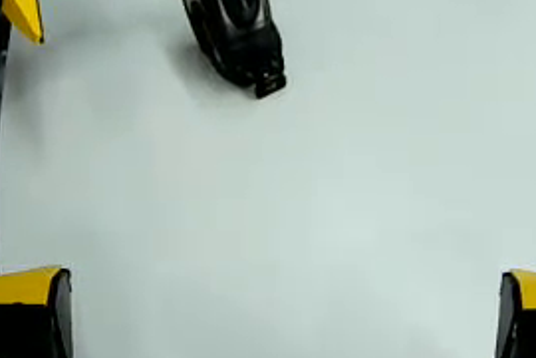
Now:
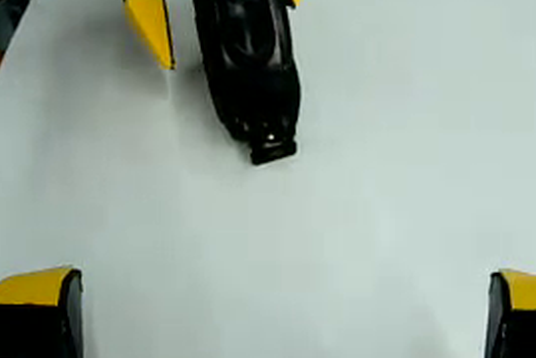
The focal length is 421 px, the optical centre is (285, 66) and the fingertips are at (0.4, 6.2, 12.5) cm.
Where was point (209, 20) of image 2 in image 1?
out of view
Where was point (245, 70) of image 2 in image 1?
[239, 30]
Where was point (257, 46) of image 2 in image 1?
[248, 8]
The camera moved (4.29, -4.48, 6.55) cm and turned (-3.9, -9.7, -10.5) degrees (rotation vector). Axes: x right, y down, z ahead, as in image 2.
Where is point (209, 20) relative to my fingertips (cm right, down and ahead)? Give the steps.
Match in image 1: out of view, so can't triangulate
Estimated depth ~ 20.4 cm
Right of the camera = (x - centre x) * depth / focal length = (209 - 285) * 20.4 / 421 = -3.7 cm
Down from the camera = (y - centre y) * depth / focal length = (20 - 66) * 20.4 / 421 = -2.2 cm
From the fingertips = (right, down, depth) - fingertips = (-3.7, -2.2, 20.4) - (0.4, 6.2, 12.5) = (-4.1, -8.4, 7.9) cm
Is that point where the fingertips would close? no
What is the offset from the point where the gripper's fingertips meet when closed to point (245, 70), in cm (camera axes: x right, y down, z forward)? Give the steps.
Match in image 1: (239, 30)
Lens distortion: small
Without the rotation = (239, 30) rotated by (3.9, 9.7, 10.5) degrees = (320, 0)
Shift in x = 320 - 245 = 75 px
Pixels from centre = 320 - 285 = 35 px
Depth = (focal length * move right - pixels from centre * move ahead) / shift = (421 * 4.29 - 35 * 6.55) / 75 = (1806.09 - 229.25) / 75 = 1576.84 / 75 = 21.0 cm
Right of the camera = (x - centre x) * depth / focal length = (245 - 285) * 21.0 / 421 = -2.0 cm
Down from the camera = (y - centre y) * depth / focal length = (70 - 66) * 21.0 / 421 = 0.2 cm
From the fingertips = (right, down, depth) - fingertips = (-2.0, 0.2, 21.0) - (0.4, 6.2, 12.5) = (-2.4, -6.0, 8.5) cm
Is that point where the fingertips would close? no
